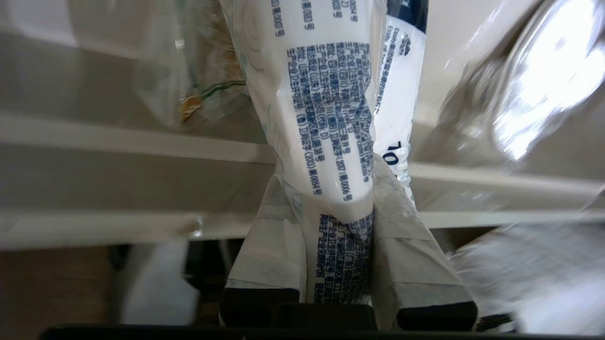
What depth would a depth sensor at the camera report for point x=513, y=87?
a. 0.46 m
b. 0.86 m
a

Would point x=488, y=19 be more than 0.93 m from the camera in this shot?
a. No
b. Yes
a

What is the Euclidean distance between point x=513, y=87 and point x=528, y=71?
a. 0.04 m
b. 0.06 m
a

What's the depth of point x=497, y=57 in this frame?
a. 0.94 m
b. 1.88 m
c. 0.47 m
c

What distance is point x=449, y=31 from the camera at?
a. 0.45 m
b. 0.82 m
a

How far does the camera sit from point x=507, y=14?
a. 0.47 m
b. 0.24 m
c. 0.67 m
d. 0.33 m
a

